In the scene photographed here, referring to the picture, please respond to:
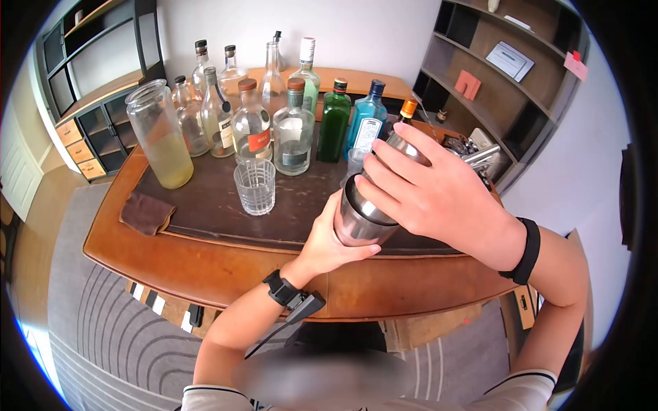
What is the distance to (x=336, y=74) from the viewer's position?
1.319 m

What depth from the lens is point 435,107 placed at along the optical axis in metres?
1.468

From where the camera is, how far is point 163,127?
13.96 inches

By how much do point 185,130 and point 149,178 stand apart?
20.0cm

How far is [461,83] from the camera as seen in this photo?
1062 millimetres

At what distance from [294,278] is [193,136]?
467 mm

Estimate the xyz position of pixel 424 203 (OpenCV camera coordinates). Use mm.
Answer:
(93, 5, 163)

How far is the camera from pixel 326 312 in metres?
0.333

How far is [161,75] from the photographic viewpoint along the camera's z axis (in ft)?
3.445

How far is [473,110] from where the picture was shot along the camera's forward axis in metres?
0.959

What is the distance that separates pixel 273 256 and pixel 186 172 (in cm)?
30.1

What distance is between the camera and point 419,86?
1411 millimetres

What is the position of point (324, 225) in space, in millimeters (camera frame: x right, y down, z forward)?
(14, 40, 297)

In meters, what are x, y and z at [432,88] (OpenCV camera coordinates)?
(0.962, -0.888, 1.355)

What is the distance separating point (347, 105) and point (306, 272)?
14.46 inches

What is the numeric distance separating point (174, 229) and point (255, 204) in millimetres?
201

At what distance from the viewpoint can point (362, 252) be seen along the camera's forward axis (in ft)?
0.869
